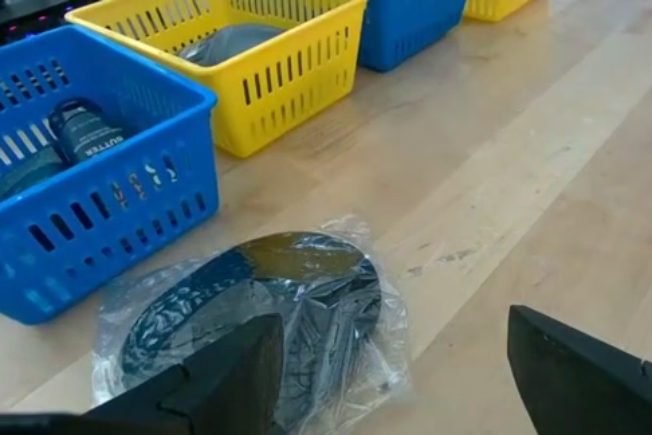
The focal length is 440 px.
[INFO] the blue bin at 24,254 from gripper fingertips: 12.8 cm.
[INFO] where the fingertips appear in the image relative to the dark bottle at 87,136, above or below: Below.
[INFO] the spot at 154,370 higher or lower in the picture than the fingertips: Lower.
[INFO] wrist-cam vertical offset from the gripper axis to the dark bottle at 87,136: 3.4 cm up.
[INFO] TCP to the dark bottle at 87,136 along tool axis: 12.9 cm.
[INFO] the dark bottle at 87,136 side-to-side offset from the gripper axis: 14.6 cm to the left.
